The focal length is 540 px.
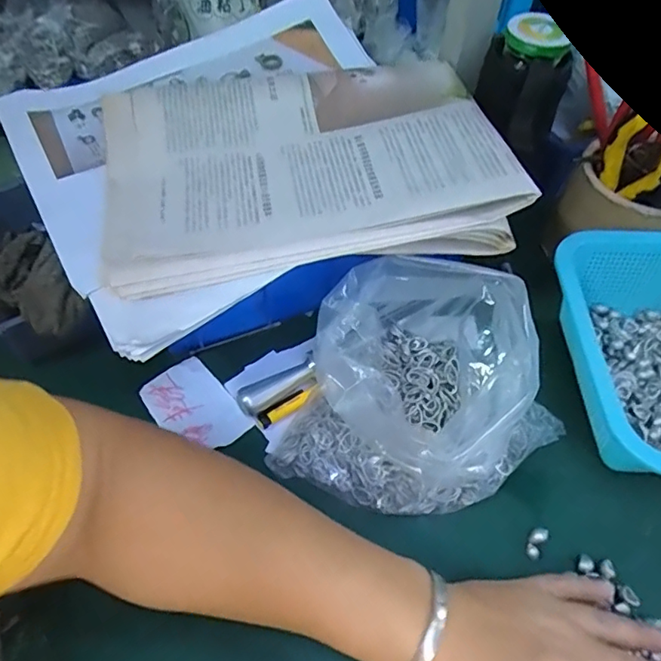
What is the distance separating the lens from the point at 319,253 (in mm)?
341

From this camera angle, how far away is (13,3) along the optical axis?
5.120ft

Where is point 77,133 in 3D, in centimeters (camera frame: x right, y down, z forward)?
(-19.8, -15.4, 41.9)

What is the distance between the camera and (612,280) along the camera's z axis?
1.412 ft

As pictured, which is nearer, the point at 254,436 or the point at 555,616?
the point at 555,616

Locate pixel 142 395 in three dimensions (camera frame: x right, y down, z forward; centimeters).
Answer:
(-13.7, 4.8, 39.1)

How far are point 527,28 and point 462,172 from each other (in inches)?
5.03

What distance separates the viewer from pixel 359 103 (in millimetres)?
422

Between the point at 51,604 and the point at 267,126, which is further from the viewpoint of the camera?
the point at 267,126

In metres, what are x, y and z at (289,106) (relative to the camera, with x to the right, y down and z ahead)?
(-0.032, -0.175, 0.418)

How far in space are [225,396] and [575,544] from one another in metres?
0.255

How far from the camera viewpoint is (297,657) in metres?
0.302

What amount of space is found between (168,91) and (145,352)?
0.760 feet

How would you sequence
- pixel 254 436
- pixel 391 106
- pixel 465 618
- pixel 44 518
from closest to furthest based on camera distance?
pixel 44 518
pixel 465 618
pixel 254 436
pixel 391 106

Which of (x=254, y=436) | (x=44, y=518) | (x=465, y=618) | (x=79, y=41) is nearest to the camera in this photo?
(x=44, y=518)

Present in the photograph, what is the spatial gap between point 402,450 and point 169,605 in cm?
16.5

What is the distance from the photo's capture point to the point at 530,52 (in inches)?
15.20

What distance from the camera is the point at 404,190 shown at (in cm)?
35.7

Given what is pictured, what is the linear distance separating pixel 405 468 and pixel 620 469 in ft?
0.499

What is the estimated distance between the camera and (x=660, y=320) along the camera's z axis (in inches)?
17.32

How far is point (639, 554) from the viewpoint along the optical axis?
34.4 cm

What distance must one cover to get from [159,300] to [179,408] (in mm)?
95

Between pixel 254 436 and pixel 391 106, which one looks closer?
pixel 254 436
